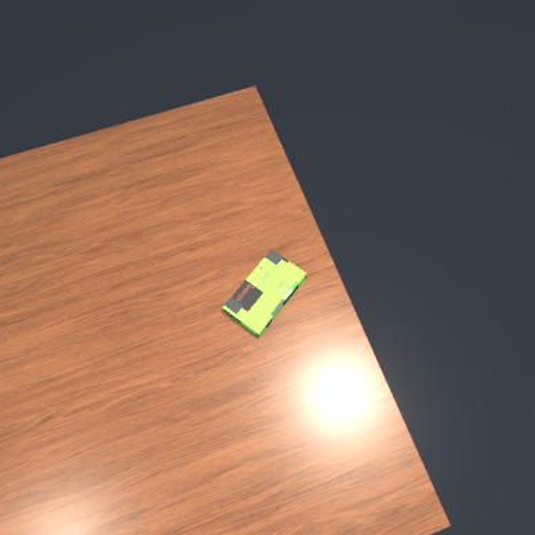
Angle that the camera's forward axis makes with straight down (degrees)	24
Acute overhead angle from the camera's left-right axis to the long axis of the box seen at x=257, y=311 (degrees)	52
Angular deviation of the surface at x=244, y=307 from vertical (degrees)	90
